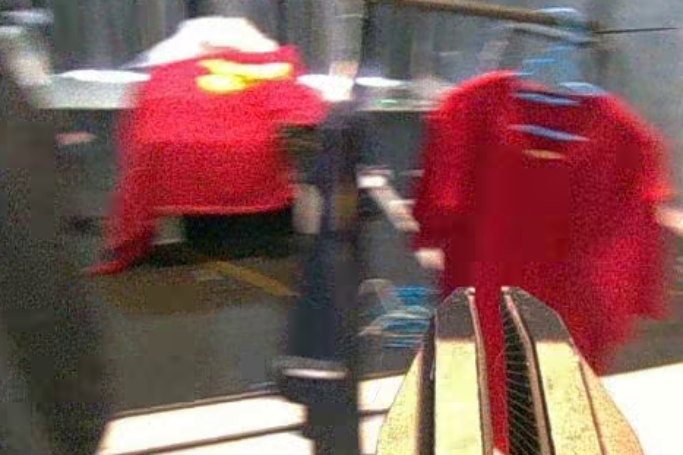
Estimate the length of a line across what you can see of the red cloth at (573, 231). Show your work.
True span: about 35.8 cm
Opposite edges: (443, 282), (668, 195)
Apparent span = sqrt((668 - 443)^2 + (282 - 195)^2) = 241 px
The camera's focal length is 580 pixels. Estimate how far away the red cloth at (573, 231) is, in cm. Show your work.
Depth = focal length * true span / apparent span = 580 * 35.8 / 241 = 86.2 cm
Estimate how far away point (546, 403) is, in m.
0.078
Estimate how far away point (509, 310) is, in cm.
9.8
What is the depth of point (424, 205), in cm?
88.6
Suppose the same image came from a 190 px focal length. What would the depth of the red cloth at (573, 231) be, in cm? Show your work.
Depth = focal length * true span / apparent span = 190 * 35.8 / 241 = 28.2 cm
